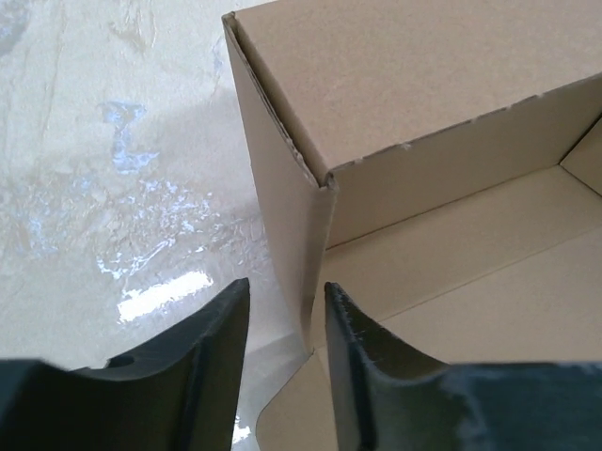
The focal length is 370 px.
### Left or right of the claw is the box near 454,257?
Right, as far as I can tell.

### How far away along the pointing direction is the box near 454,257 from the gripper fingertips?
3.3 inches in the pointing direction.

